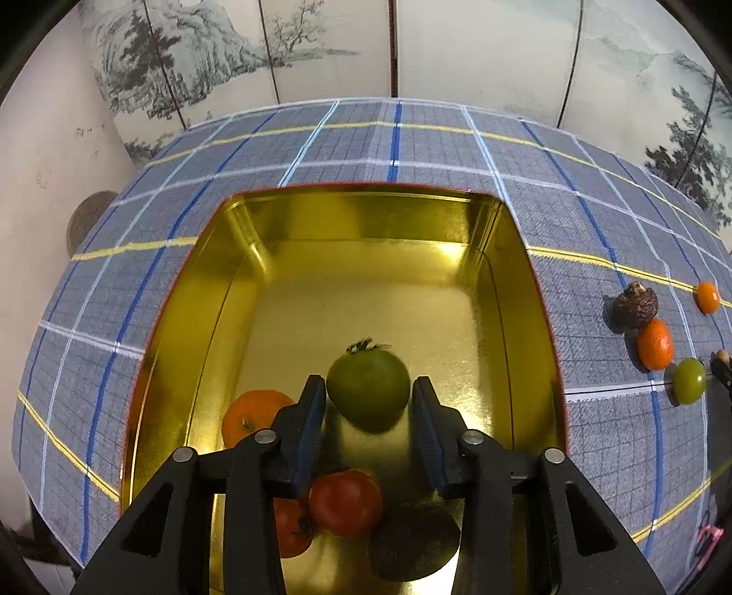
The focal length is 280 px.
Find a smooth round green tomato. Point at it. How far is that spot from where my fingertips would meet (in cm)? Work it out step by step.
Where the fingertips would meet: pixel (365, 382), depth ≈ 13.1 cm
Smooth round green tomato: pixel (368, 392), depth ≈ 10.5 cm
Forward = object depth - fingertip depth = 10.5 - 13.1 = -2.6 cm
Right of the fingertips ≈ 0.1 cm
Down from the fingertips ≈ -0.2 cm
Total distance = √(forward² + right² + down²) = √((-2.6)² + 0.1² + (-0.2)²) = 2.6 cm
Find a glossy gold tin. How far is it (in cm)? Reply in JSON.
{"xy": [284, 220], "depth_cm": 17.4}
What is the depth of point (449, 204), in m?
0.15
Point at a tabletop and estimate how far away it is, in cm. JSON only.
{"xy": [412, 151], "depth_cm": 26.3}
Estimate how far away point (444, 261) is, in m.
0.18
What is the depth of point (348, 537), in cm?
8.6
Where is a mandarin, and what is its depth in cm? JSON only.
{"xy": [250, 414], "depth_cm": 10.3}
